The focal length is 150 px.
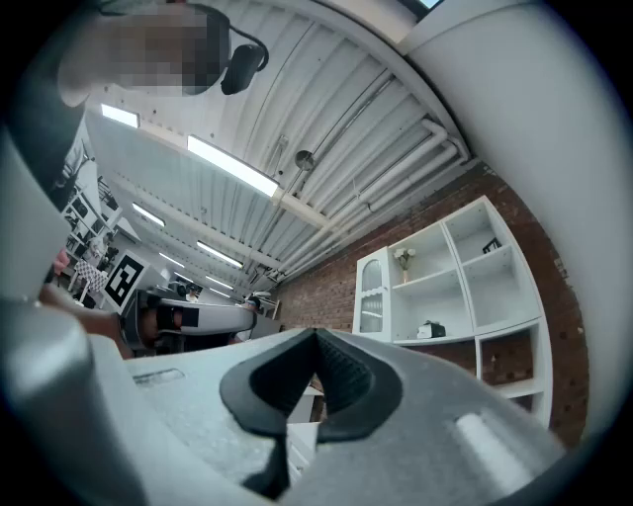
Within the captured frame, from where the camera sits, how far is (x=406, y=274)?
951 millimetres

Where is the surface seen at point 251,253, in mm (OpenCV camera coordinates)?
(-1677, 80, 3583)

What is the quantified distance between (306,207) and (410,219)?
143.4 cm

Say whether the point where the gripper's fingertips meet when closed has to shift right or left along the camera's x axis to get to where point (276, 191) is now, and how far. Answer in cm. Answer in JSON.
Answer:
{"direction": "left", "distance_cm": 57.0}

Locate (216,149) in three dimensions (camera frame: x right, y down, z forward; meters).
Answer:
(-1.124, -1.112, 1.268)

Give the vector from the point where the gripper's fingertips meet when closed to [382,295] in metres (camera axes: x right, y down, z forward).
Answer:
(0.433, 0.244, 0.816)

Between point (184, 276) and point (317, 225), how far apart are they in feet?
20.175

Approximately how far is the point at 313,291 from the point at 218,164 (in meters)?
2.287

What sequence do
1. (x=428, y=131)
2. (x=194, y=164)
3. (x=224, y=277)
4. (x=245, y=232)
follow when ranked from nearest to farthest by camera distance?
1. (x=428, y=131)
2. (x=194, y=164)
3. (x=245, y=232)
4. (x=224, y=277)

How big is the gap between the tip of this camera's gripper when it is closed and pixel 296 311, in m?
2.782

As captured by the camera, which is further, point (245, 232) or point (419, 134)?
point (245, 232)

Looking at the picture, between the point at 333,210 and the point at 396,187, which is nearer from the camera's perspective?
the point at 396,187

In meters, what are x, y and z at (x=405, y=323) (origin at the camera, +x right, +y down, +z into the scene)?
(0.567, 0.479, 0.835)

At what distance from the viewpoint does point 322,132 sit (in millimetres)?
1380

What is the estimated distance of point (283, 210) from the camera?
7.946 ft

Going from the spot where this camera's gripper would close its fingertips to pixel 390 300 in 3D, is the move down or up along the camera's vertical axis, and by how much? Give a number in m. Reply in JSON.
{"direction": "down", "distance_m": 0.261}

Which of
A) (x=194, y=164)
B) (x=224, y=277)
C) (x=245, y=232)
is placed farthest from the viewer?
(x=224, y=277)

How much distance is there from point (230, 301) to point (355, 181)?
19.246 ft

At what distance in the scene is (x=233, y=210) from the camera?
8.506ft

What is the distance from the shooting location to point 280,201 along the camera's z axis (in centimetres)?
194.0

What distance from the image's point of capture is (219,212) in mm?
2698

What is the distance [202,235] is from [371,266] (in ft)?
13.154

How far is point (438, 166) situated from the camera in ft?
3.282

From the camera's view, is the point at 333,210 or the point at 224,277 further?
the point at 224,277

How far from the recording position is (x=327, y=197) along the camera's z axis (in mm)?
2043

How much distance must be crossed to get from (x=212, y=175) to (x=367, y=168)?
2354 mm

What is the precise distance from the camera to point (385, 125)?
117.7cm
